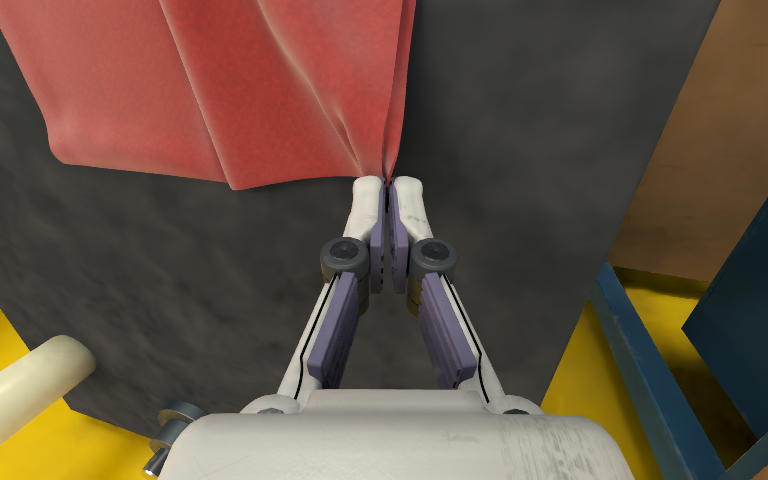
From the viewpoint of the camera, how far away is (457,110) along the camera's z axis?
0.162 m

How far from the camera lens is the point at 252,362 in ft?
1.027

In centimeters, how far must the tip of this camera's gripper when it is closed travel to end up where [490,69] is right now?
8.4

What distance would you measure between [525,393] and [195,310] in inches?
11.05

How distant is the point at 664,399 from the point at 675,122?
543 mm

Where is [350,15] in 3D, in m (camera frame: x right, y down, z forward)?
(-0.014, -0.093, 0.138)

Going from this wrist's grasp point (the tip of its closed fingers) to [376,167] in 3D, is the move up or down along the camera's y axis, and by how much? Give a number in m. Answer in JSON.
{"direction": "up", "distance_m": 0.022}

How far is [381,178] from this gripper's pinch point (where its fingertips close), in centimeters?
1.7

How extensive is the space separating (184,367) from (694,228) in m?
1.018

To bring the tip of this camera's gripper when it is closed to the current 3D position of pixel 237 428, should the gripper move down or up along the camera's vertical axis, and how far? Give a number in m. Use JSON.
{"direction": "down", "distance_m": 0.038}

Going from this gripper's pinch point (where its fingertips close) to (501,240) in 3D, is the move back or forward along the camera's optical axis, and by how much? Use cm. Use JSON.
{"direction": "forward", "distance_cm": 5.2}

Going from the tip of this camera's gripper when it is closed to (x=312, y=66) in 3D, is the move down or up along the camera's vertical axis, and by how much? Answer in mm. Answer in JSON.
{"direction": "up", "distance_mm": 62}

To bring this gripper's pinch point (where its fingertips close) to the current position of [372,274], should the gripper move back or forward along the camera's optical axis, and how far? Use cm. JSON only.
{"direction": "back", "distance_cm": 2.2}

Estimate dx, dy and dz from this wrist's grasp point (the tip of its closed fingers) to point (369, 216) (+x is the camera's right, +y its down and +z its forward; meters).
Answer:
(-0.006, 0.000, -0.020)

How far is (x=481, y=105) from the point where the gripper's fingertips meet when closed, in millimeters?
75

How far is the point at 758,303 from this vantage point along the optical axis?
44.2 centimetres

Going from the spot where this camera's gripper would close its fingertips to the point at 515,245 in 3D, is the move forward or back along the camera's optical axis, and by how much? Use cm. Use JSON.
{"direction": "forward", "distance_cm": 5.1}

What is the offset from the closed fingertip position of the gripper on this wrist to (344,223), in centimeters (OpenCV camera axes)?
(-2.6, -0.2, 7.5)

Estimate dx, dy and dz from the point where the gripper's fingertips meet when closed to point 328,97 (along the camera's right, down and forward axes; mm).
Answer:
(-24, -50, 0)

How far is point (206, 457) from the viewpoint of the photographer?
1.90 inches
